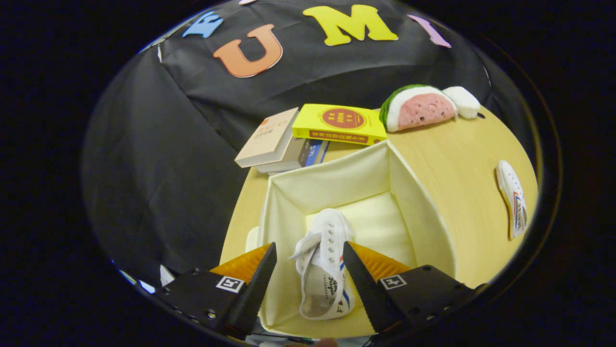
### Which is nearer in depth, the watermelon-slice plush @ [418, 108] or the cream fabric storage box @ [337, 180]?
That's the cream fabric storage box.

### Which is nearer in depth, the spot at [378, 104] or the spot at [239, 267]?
That's the spot at [239, 267].

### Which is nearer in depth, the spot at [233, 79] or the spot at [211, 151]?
That's the spot at [233, 79].

